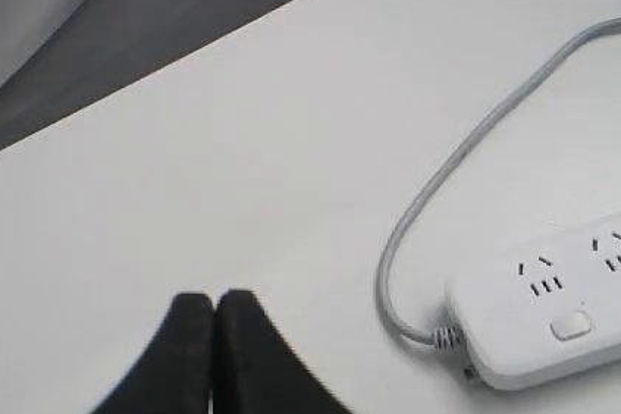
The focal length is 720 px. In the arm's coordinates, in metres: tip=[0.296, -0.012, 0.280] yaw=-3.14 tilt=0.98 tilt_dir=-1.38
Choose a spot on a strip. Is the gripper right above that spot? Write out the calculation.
Strip: pixel (571, 316)
Going straight down, the gripper lands: below the picture
Offset right in the picture: about 0.122 m
Offset up in the picture: about 0.125 m
Picture right, in the arm's axes = (cos(yaw), sin(yaw)) = (cos(-3.14), sin(-3.14)) = (-1.000, -0.002)
Picture up, in the arm's axes = (-sin(yaw), cos(yaw)) = (0.002, -1.000)
Move = offset right * picture right + offset up * picture up = 0.122 * (-1.000, -0.002) + 0.125 * (0.002, -1.000) = (-0.122, -0.125) m
Goal = tip + move = (0.296, -0.012) + (-0.122, -0.125) = (0.174, -0.137) m
Length of the move = sqrt((-0.122)^2 + (-0.125)^2) = 0.175 m
Lined up (within 0.02 m)? 0.175 >= 0.02, so no
